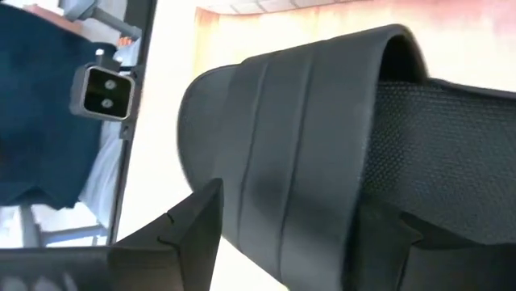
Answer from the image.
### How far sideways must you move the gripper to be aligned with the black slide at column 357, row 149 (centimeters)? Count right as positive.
2.1

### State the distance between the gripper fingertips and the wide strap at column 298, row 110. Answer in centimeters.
3.3

